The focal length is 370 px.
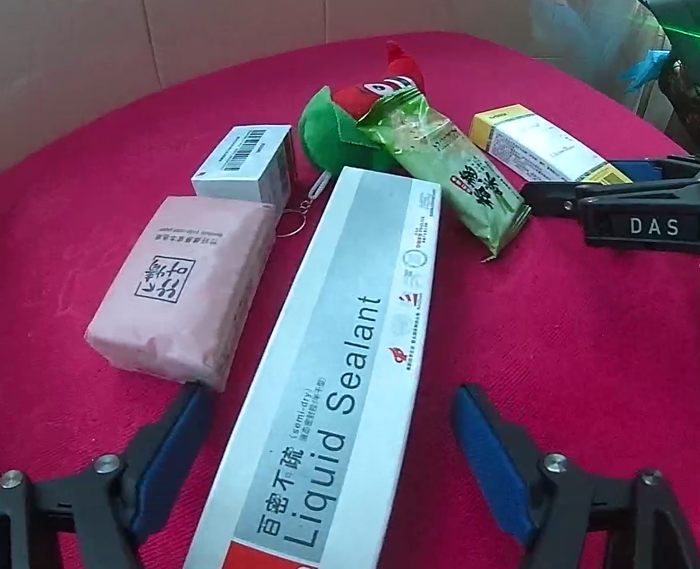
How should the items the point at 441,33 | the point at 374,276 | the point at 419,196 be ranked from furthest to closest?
1. the point at 441,33
2. the point at 419,196
3. the point at 374,276

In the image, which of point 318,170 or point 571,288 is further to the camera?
point 318,170

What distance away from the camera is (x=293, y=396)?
0.091 meters

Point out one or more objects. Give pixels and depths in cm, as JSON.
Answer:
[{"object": "green snack packet", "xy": [449, 171], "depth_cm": 15.2}, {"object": "small white barcode box", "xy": [245, 162], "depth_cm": 14.7}, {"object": "pink packet", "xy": [185, 291], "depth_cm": 11.0}]

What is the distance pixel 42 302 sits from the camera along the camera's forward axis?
13.7cm

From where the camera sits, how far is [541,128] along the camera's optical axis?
0.678 feet

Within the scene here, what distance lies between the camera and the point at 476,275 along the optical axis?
0.509 feet

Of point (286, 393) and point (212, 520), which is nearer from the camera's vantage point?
point (212, 520)

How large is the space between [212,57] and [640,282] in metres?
0.401

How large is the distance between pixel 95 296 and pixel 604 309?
23.9 centimetres

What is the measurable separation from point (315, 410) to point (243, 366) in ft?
0.153

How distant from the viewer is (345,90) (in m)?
0.164

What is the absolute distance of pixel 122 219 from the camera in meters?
0.174

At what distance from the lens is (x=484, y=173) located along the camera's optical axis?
0.540 feet

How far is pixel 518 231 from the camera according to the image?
6.83 inches

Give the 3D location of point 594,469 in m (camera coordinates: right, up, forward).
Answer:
(0.091, -0.067, 0.101)

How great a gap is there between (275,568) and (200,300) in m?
0.081

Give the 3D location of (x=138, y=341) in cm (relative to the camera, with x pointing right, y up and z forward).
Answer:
(-6.4, -1.7, 9.8)
